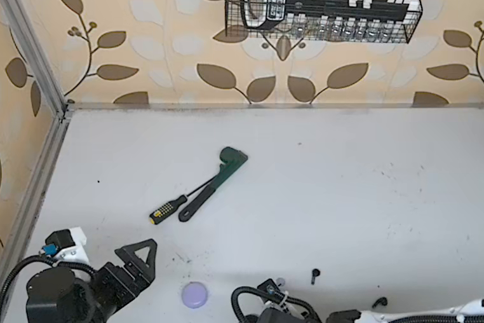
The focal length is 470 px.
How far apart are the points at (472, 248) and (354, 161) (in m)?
0.314
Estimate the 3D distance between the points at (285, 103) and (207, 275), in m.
0.529
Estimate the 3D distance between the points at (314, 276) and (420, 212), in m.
0.299
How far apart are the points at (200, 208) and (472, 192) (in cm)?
61.3
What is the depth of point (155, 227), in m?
0.994
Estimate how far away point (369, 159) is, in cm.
111.9
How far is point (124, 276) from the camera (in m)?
0.662
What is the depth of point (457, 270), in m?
0.943
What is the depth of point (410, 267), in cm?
94.6
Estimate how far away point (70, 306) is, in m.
0.571
